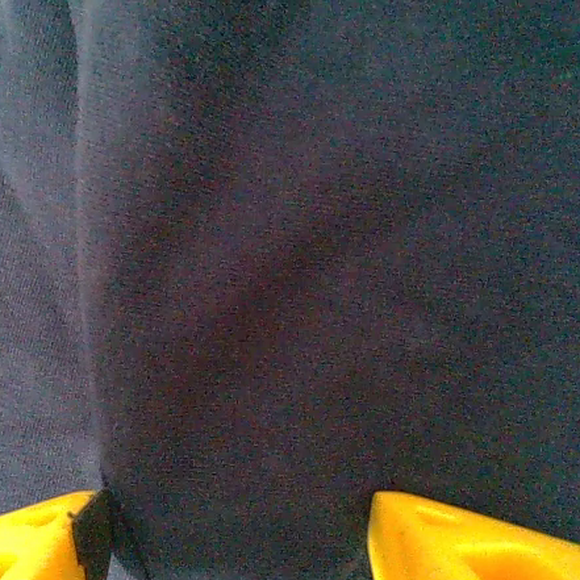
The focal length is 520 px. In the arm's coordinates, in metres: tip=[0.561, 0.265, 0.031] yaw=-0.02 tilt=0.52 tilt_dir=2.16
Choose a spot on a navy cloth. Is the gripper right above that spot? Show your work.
Navy cloth: at (283, 262)
Where the gripper would land: (252, 499)
Error right in the picture ≈ 0.006 m
Error up in the picture ≈ 0.046 m
Picture right, in the arm's axes = (cos(yaw), sin(yaw)) = (cos(-0.02), sin(-0.02)) = (1.000, -0.020)
Picture up, in the arm's axes = (-sin(yaw), cos(yaw)) = (0.020, 1.000)
Move = error right × picture right + error up × picture up = 0.006 × (1.000, -0.020) + 0.046 × (0.020, 1.000) = (0.007, 0.046) m
New position = tip + move = (0.561, 0.265) + (0.007, 0.046) = (0.568, 0.311) m
Length of the move = √(0.007² + 0.046²) = 0.047 m
Lined up (within 0.02 m)? 0.047 ≥ 0.02, so no
